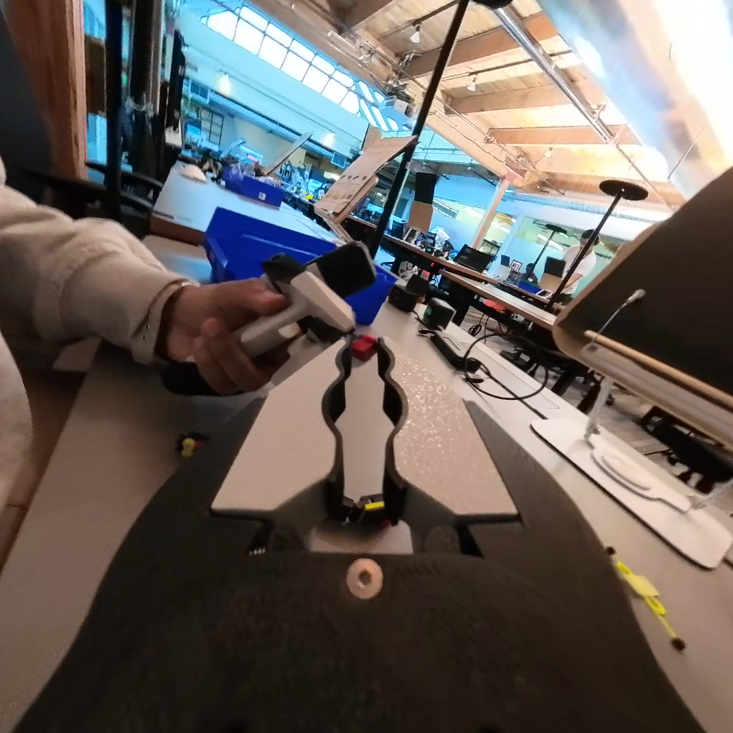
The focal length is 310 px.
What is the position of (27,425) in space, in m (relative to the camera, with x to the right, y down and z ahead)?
(-0.190, 0.033, 0.173)

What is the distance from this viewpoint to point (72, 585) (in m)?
0.135

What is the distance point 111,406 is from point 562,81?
5.334 meters

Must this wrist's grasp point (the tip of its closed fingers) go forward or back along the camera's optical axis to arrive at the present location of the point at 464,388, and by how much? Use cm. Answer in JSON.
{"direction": "forward", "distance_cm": 34.7}

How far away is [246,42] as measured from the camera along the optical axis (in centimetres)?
463.1

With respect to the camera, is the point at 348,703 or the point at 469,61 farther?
the point at 469,61

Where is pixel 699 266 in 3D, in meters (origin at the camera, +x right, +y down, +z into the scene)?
(0.393, -0.118, 0.362)

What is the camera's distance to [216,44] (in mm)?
4536

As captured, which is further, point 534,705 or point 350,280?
point 350,280

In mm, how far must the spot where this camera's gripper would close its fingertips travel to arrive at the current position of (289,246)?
557

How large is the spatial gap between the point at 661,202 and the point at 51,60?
717.8 cm

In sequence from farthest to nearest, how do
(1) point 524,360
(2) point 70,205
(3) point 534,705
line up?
(1) point 524,360 → (2) point 70,205 → (3) point 534,705

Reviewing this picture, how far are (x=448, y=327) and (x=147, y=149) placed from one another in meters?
2.884

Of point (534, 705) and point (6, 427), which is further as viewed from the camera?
point (6, 427)

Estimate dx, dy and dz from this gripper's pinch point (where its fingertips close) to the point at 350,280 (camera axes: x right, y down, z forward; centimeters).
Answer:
(-1.5, -6.8, 14.1)

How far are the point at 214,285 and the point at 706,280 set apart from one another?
518 mm

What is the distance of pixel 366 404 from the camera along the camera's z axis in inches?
13.75

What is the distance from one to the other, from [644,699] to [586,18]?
3571mm

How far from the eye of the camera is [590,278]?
4.090 m

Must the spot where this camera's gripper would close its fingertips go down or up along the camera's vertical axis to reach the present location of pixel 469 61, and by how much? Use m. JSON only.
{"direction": "up", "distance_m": 4.200}

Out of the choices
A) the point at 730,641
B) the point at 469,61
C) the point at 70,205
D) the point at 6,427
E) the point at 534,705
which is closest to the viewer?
the point at 534,705

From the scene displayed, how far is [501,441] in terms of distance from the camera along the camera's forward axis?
8.0cm

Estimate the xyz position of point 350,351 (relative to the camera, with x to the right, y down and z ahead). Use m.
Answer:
(-0.007, -0.006, 0.128)

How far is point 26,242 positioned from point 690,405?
0.613m

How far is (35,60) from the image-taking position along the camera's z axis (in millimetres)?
1127

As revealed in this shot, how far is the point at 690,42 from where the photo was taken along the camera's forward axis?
7.177 ft

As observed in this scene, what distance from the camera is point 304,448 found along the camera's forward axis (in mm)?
78
